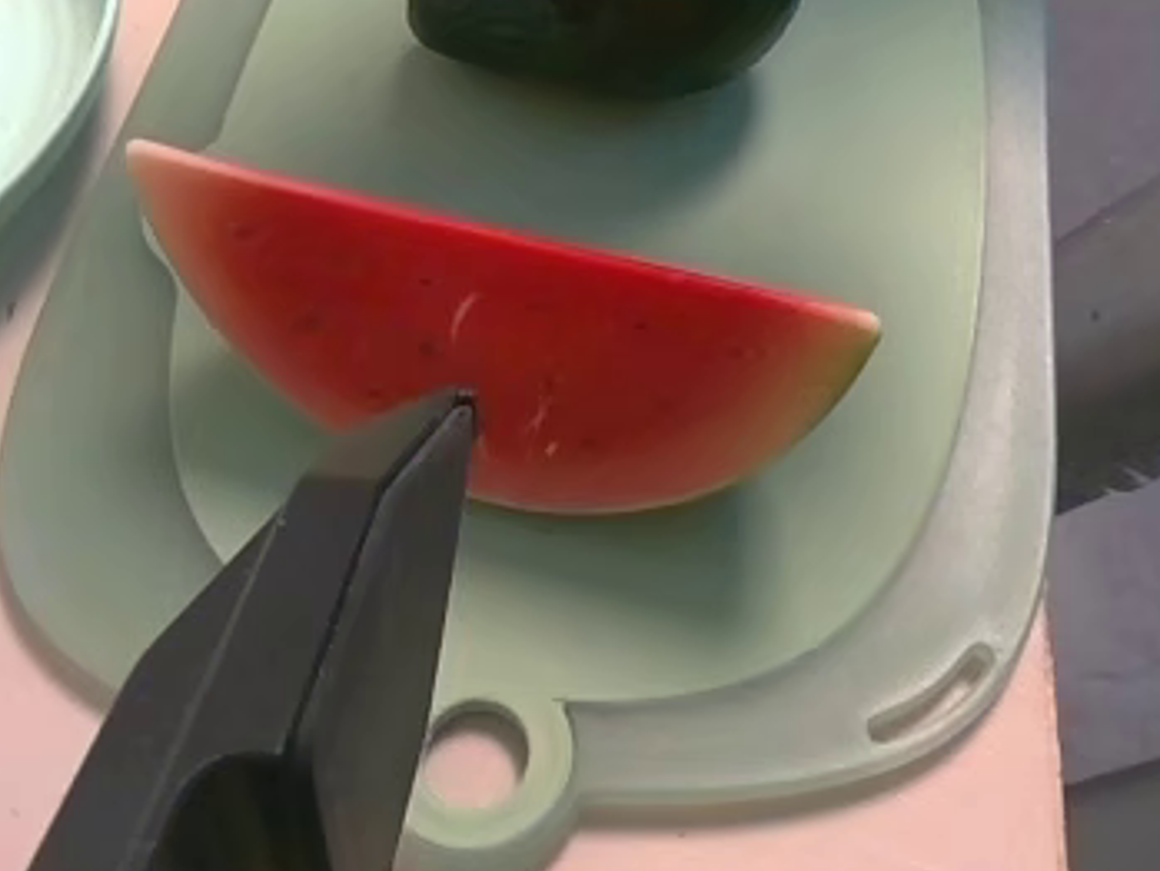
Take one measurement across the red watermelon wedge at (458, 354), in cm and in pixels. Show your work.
Actual span ≈ 10.0 cm
Opposite edges: (190, 291), (802, 435)
Span in pixels = sqrt((802 - 190)^2 + (435 - 291)^2) = 629 px
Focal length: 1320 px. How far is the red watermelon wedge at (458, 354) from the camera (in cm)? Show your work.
Distance = focal length * actual span / span in pixels = 1320 * 10.0 / 629 = 21.0 cm
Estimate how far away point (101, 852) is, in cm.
7.2
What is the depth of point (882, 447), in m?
0.248
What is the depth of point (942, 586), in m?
0.234
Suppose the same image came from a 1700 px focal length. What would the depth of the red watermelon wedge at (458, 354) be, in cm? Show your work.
Distance = focal length * actual span / span in pixels = 1700 * 10.0 / 629 = 27.0 cm
